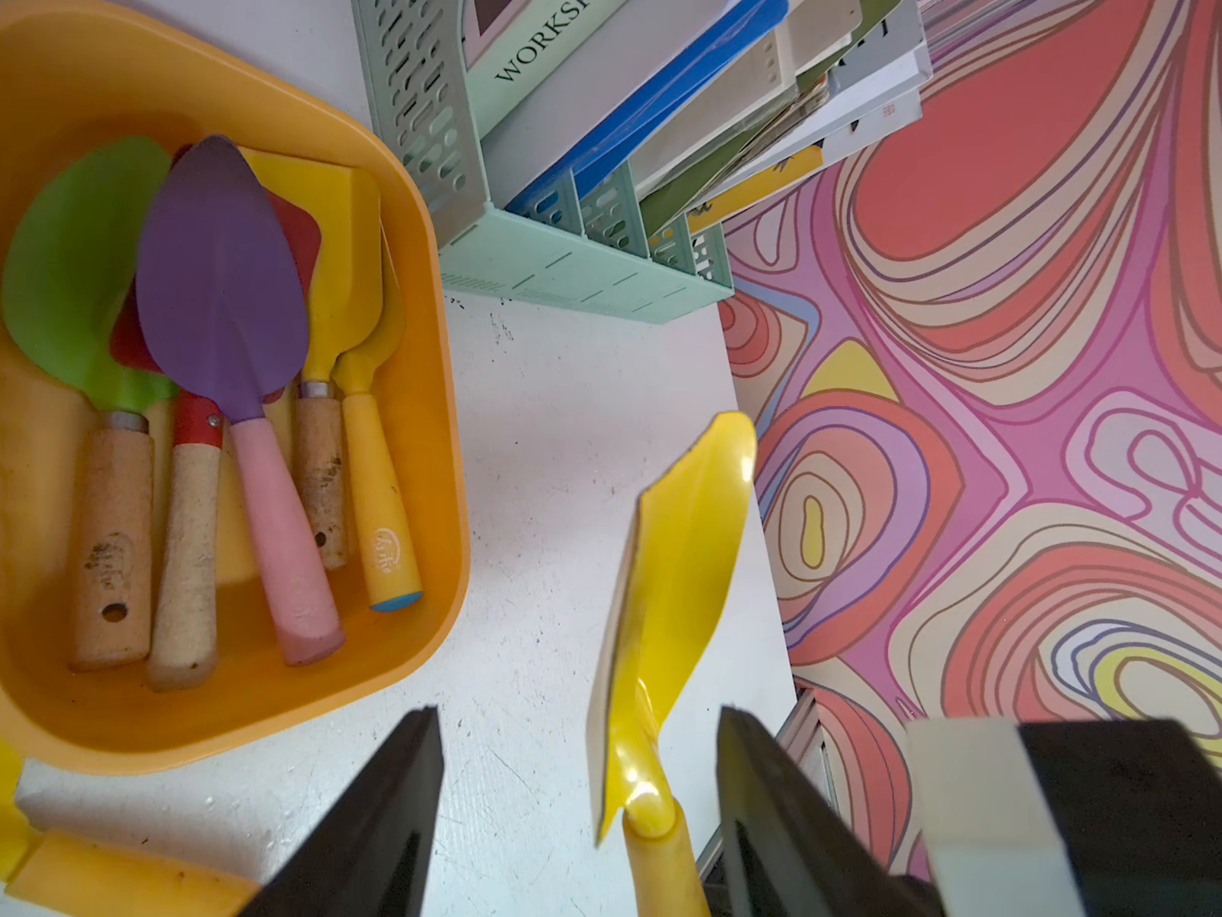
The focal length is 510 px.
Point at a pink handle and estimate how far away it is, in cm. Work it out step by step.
Pixel: (295, 581)
Endpoints: (251, 419), (316, 660)
Apparent size = √((316 − 251)² + (660 − 419)²) = 250 px
Physical size ≈ 10.1 cm
Distance = focal length × physical size ÷ apparent size = 510 × 10.1 ÷ 250 = 20.6 cm
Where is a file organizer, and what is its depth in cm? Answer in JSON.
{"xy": [565, 253], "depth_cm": 33.9}
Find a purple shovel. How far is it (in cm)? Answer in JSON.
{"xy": [224, 313], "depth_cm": 21.9}
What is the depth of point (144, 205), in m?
0.214
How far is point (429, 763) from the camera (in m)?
0.092
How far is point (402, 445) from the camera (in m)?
0.277
